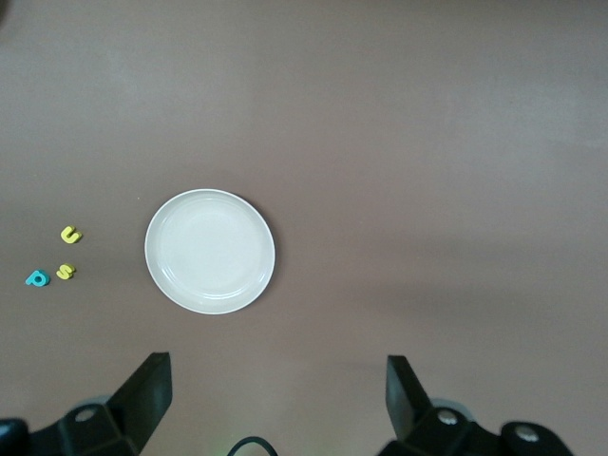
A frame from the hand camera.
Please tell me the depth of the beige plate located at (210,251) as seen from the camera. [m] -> 0.579
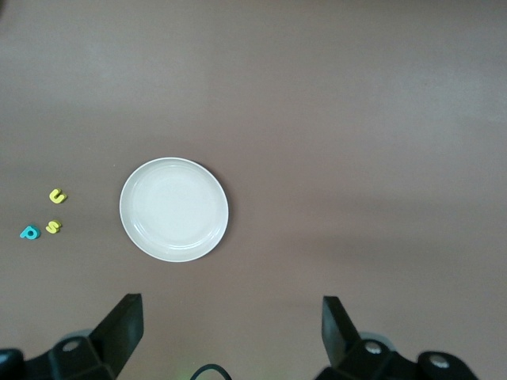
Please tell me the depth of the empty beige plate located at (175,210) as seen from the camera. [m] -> 0.578
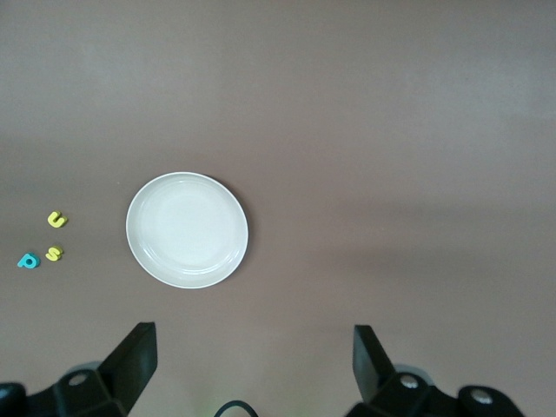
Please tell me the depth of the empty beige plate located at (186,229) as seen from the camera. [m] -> 0.566
